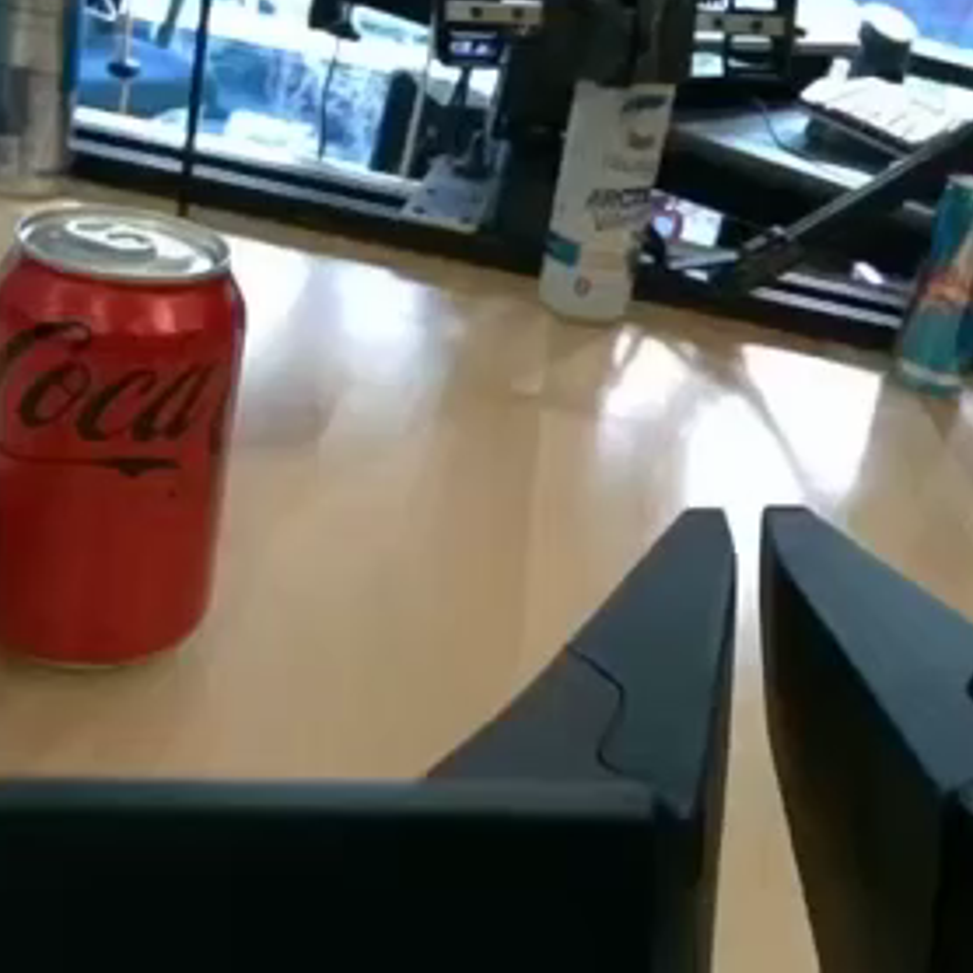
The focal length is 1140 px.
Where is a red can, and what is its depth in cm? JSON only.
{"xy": [113, 313], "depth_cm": 28.1}
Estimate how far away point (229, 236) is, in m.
0.684
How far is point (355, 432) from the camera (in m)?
0.494
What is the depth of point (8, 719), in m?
0.301
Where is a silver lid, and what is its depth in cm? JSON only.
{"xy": [113, 243], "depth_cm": 29.7}
